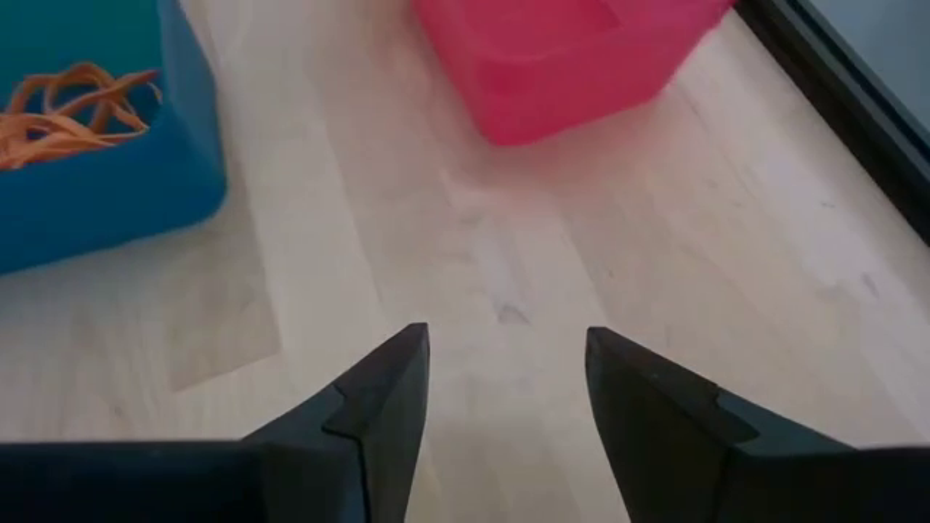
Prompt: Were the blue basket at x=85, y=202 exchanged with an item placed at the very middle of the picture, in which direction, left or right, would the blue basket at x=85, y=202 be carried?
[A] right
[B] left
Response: [A]

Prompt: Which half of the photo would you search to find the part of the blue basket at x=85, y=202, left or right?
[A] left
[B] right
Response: [A]

